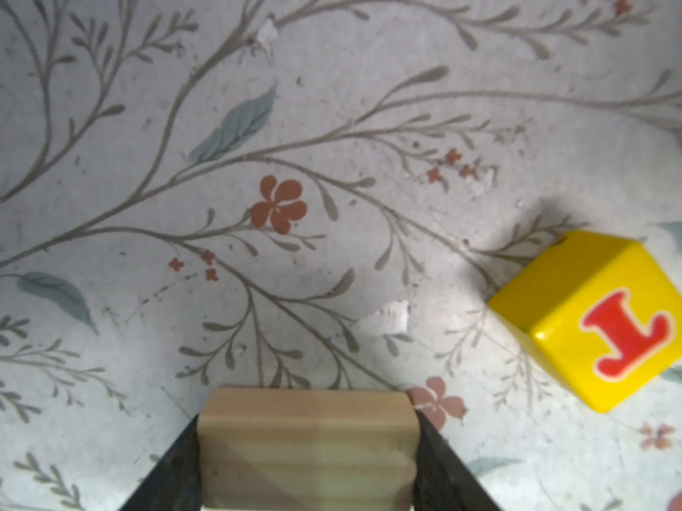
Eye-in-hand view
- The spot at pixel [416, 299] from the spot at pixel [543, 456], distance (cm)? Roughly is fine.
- The distance is about 7cm.
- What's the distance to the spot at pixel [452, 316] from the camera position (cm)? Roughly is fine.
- It's 9cm away.
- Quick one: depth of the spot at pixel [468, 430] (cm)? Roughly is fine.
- Depth: 10cm.
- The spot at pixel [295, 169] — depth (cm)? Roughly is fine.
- Depth: 8cm.
